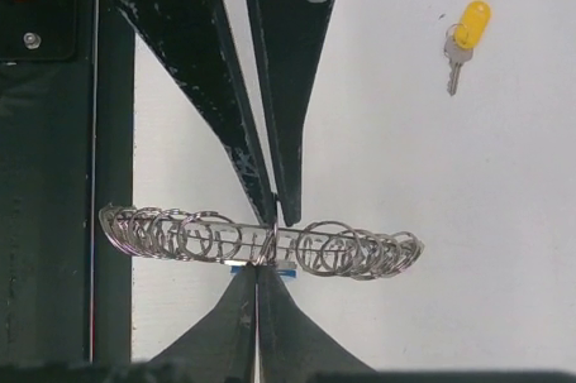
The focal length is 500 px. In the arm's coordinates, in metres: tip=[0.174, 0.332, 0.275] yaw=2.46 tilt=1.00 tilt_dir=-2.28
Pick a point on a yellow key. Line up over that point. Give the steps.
Yellow key: pixel (475, 19)
Where the gripper would land: (248, 277)
Offset right in the picture ≈ 0.197 m
Offset up in the picture ≈ 0.223 m
Picture right, in the arm's axes = (cos(yaw), sin(yaw)) = (cos(2.46), sin(2.46)) = (-0.777, 0.630)
Picture up, in the arm's axes = (-sin(yaw), cos(yaw)) = (-0.630, -0.777)
Move = offset right × picture right + offset up × picture up = 0.197 × (-0.777, 0.630) + 0.223 × (-0.630, -0.777) = (-0.294, -0.049) m
Target = tip + move = (0.174, 0.332) + (-0.294, -0.049) = (-0.120, 0.283) m
Length of the move = √((-0.294)² + (-0.049)²) = 0.298 m
Lined up to begin with (within 0.02 m)? 0.298 ≥ 0.02, so no
